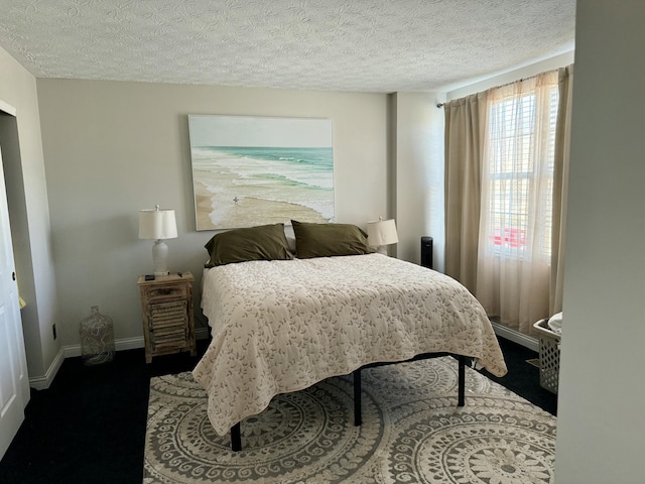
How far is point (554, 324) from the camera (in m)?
2.920
